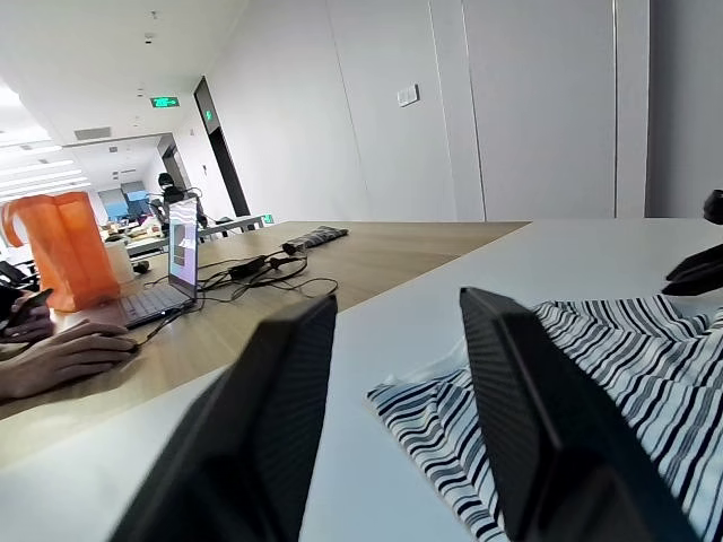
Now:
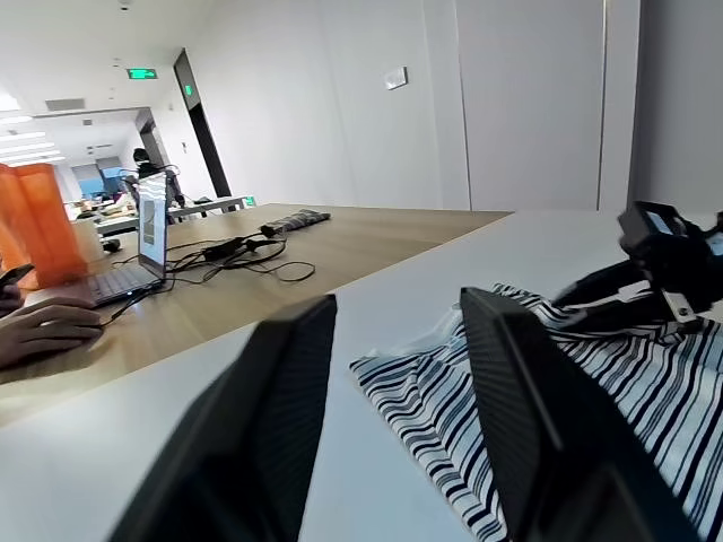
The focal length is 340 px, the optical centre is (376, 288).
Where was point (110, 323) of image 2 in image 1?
[146, 343]
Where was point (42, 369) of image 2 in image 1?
[87, 388]
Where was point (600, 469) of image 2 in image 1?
on the gripper
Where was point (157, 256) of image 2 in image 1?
[188, 277]
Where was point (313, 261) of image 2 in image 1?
[335, 277]
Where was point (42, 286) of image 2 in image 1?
[79, 308]
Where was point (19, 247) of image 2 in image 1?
[58, 272]
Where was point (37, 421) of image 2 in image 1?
[88, 437]
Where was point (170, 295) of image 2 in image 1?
[200, 314]
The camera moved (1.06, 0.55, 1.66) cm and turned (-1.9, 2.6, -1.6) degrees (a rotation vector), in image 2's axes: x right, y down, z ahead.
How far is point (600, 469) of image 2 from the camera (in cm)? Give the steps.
In image 1: it moves with the camera, so can't triangulate
Estimated depth ~ 4.9 cm
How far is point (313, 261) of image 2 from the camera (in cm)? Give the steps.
In image 1: (335, 277)
Lens distortion: small
Without the rotation = (335, 277) rotated by (1.9, -2.6, 1.6) degrees = (320, 264)
Parallax in x = 320 - 313 = 7 px, too small to triangulate
Estimated depth ~ 75.6 cm
